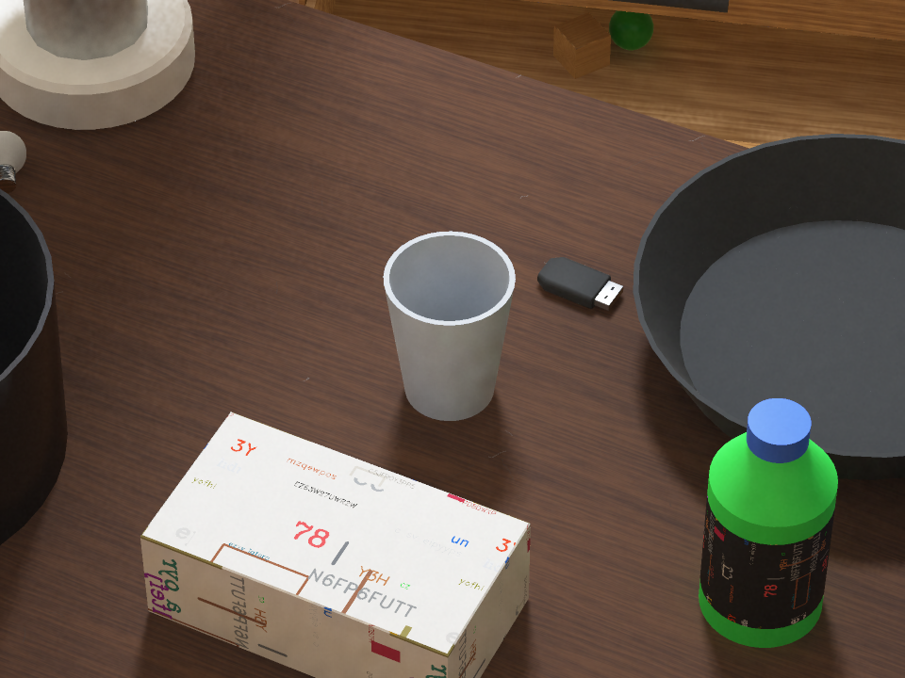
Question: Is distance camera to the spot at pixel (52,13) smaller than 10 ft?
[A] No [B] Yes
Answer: [B] Yes

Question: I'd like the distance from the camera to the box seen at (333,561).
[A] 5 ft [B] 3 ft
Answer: [A] 5 ft

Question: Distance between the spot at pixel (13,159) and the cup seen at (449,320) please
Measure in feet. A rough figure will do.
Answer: 1 ft

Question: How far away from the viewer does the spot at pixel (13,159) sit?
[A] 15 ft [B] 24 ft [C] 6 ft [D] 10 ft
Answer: [C] 6 ft

